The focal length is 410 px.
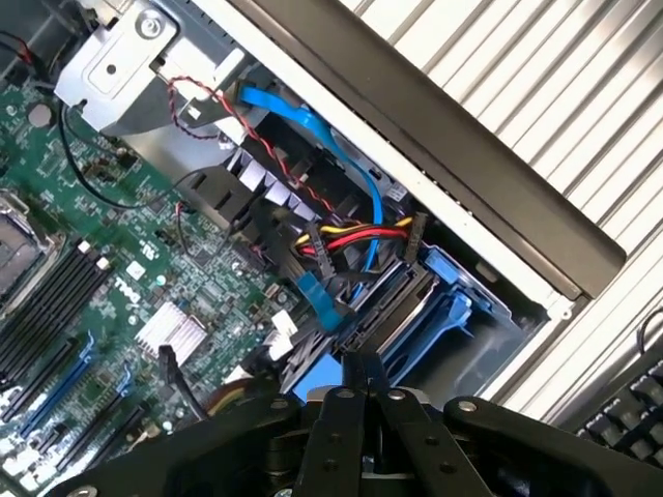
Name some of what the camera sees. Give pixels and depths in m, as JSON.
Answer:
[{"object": "keyboard", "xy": [622, 415], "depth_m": 0.323}]

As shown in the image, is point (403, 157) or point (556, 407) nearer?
point (403, 157)

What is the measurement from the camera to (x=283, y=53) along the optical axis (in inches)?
7.41

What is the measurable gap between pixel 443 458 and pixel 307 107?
165 mm

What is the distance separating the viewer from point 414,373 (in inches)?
10.26

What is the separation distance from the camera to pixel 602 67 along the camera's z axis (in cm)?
35.1

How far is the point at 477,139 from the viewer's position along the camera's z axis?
18.5 cm

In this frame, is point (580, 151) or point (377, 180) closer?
point (377, 180)

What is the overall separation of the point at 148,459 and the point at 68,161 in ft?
1.045

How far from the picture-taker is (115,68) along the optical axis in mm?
260

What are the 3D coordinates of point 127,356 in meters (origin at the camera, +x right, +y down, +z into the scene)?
(-0.175, 0.089, 0.349)

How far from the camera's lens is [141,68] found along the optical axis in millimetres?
260

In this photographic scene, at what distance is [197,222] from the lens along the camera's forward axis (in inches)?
13.60

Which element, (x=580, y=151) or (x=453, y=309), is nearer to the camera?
(x=453, y=309)

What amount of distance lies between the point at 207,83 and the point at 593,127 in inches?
12.99

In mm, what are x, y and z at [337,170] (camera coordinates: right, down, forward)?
(4, -52, 255)

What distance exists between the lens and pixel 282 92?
0.197 meters

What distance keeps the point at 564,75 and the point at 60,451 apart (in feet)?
1.800
